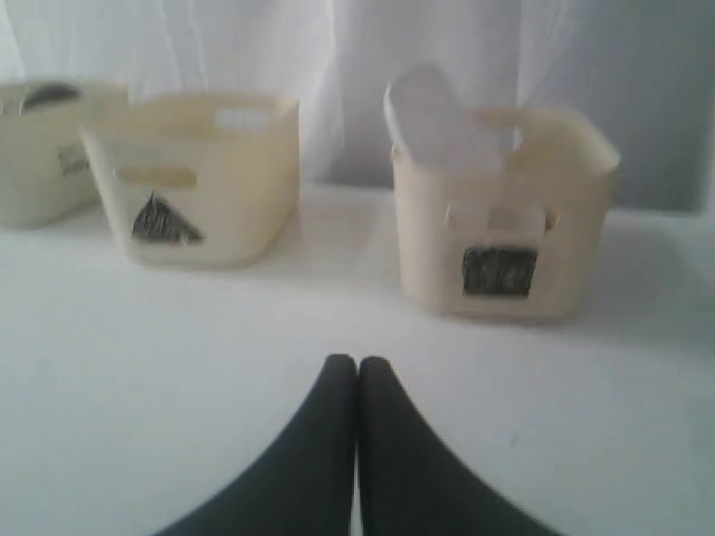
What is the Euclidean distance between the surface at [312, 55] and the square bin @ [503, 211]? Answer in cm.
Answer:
46.4cm
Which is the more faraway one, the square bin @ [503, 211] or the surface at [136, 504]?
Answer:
the square bin @ [503, 211]
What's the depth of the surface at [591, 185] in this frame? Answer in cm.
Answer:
40.1cm
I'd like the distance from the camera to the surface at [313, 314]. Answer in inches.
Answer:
20.0in
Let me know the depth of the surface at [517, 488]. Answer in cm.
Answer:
32.2cm
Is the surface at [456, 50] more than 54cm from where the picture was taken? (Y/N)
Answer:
Y
